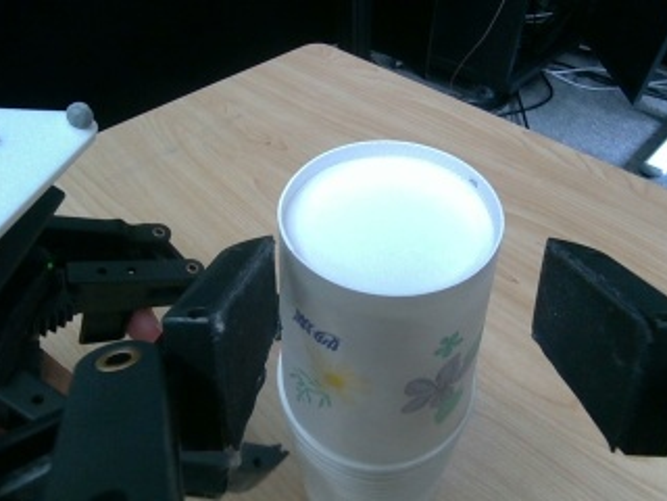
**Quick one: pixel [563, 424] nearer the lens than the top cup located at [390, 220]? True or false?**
false

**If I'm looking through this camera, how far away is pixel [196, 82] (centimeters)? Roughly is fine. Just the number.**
137

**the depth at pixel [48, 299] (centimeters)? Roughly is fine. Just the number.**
16

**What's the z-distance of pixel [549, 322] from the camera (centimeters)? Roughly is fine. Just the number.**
9

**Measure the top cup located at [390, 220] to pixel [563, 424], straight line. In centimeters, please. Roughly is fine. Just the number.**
22

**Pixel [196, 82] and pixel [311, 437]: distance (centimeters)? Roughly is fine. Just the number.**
140

